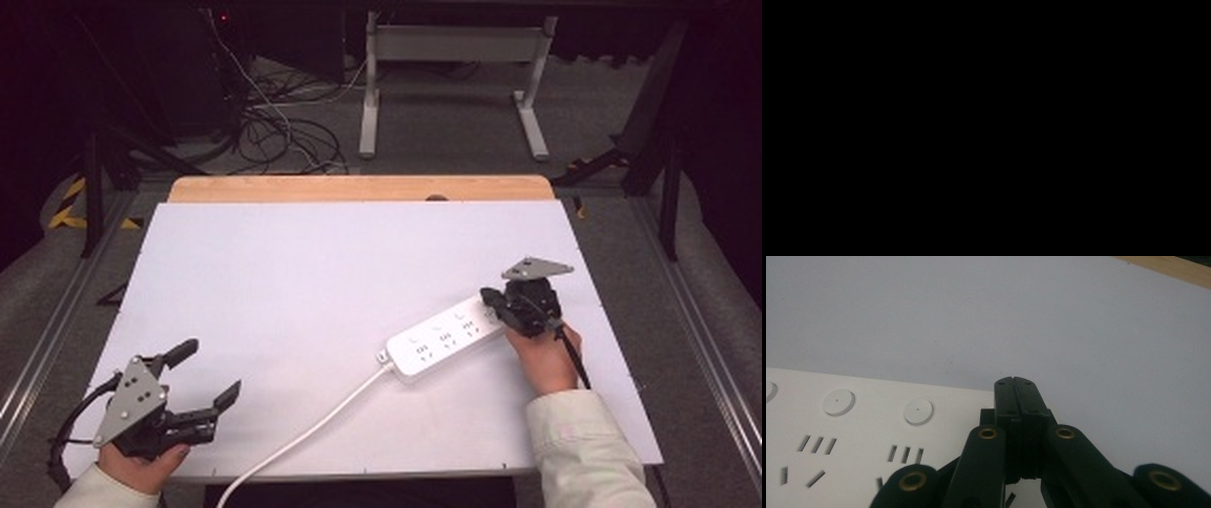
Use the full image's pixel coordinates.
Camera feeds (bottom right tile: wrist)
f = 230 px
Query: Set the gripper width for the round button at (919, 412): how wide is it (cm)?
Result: 1.5 centimeters
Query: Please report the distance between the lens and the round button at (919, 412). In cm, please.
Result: 11.4 centimeters
